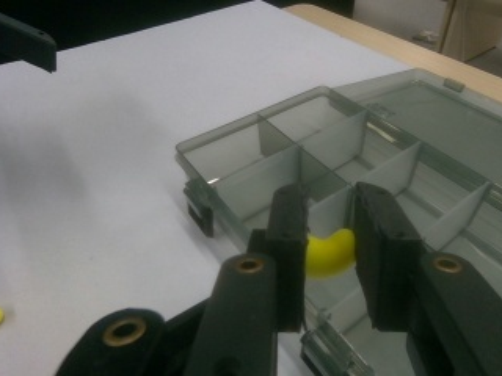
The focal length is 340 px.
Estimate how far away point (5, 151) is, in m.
0.29
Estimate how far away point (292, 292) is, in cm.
7.5
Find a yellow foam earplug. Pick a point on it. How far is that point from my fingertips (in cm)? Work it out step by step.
Where the fingertips would meet: pixel (326, 208), depth ~ 11.2 cm
Yellow foam earplug: pixel (330, 253), depth ~ 9.1 cm
Forward = object depth - fingertip depth = 9.1 - 11.2 = -2.1 cm
Right of the fingertips ~ -0.1 cm
Down from the fingertips ~ 1.1 cm
Total distance = sqrt(forward**2 + right**2 + down**2) = sqrt((-2.1)**2 + (-0.1)**2 + 1.1**2) = 2.4 cm
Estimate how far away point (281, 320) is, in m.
0.08
